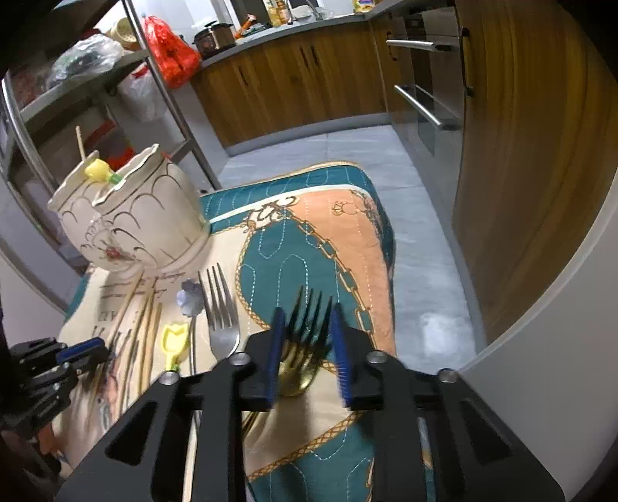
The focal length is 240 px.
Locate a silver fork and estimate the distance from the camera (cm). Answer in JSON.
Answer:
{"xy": [222, 321], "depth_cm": 14.8}

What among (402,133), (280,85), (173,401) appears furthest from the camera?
(280,85)

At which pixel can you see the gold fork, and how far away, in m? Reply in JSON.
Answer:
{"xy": [305, 348], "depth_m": 0.122}

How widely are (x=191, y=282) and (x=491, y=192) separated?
0.498 meters

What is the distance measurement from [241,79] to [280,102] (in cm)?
30.7

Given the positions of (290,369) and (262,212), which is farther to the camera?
(262,212)

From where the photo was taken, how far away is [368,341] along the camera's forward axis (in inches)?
3.58

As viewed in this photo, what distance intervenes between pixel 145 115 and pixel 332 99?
3.545 feet

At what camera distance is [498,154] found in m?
0.289

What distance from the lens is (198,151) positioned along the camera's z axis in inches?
30.97

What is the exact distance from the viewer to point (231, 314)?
0.150 meters

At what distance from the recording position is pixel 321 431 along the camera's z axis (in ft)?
0.298

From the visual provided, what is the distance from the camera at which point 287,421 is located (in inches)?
3.83

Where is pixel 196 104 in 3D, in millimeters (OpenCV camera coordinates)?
(-773, -1028, 1239)

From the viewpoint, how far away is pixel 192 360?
134 mm

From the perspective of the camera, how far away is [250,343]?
89 millimetres

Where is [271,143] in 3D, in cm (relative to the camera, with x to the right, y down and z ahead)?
(-27.7, -79.9, 154.4)

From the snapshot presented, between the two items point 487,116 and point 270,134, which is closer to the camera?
point 487,116

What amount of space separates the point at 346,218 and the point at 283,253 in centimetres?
5.3
